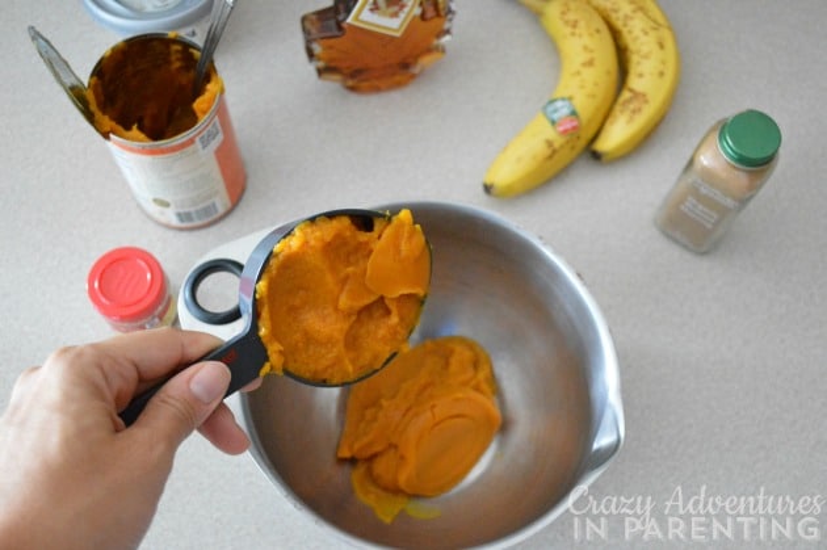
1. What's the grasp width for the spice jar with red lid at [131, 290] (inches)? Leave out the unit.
1.8
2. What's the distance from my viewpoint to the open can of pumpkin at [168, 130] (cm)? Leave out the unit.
69.2
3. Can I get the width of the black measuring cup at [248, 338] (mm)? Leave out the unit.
91
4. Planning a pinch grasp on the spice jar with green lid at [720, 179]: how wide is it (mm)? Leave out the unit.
42
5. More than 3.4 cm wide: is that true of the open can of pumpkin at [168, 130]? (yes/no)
Yes.
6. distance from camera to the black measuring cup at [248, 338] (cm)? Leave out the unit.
55.5
